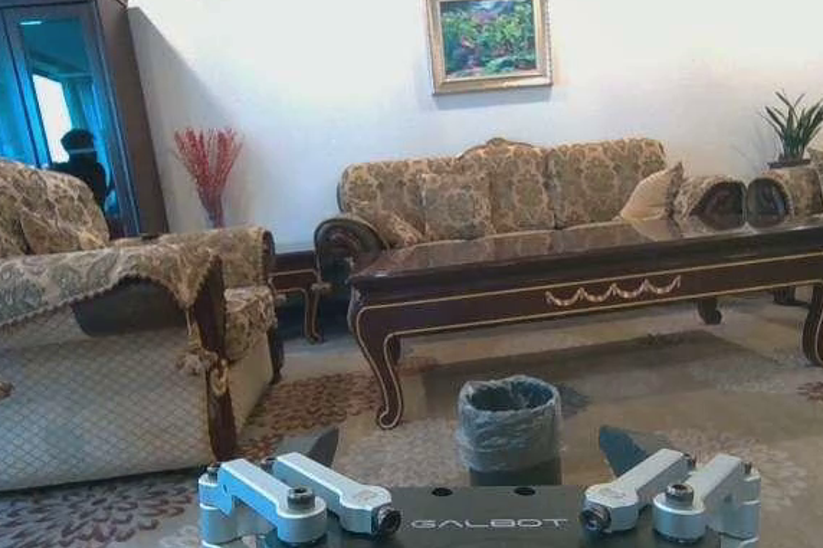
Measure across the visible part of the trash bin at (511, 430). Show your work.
True size ≈ 22.6 cm
Edge pixels: (456, 430), (558, 430)
Size in the image = 558 - 456 = 102 px
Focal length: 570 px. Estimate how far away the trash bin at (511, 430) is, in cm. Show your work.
Depth = focal length * true size / size in the image = 570 * 22.6 / 102 = 126.3 cm
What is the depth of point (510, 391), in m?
1.407
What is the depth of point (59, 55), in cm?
307.8
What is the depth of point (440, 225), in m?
3.334
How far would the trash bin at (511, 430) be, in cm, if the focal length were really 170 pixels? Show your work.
Depth = focal length * true size / size in the image = 170 * 22.6 / 102 = 37.7 cm
